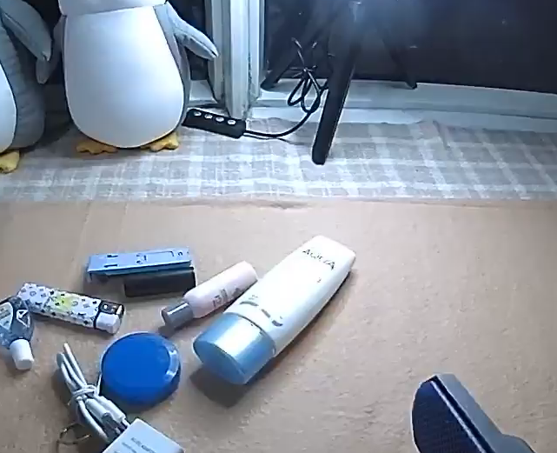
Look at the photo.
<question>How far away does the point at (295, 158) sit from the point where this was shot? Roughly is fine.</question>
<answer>roughly 531 millimeters</answer>
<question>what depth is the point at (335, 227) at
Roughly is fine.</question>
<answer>roughly 452 millimeters</answer>
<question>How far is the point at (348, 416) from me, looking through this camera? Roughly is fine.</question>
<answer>roughly 315 millimeters</answer>
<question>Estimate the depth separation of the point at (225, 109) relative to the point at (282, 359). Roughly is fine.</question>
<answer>roughly 251 millimeters</answer>
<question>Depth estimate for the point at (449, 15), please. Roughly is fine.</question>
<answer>roughly 583 millimeters</answer>
